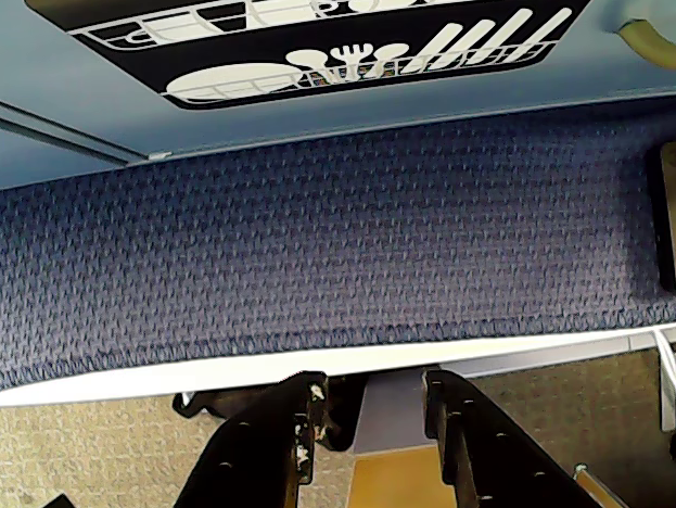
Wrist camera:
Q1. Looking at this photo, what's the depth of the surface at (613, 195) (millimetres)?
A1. 289

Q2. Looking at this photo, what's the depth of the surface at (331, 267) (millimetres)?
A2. 297

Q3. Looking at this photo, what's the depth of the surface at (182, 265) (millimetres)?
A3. 299

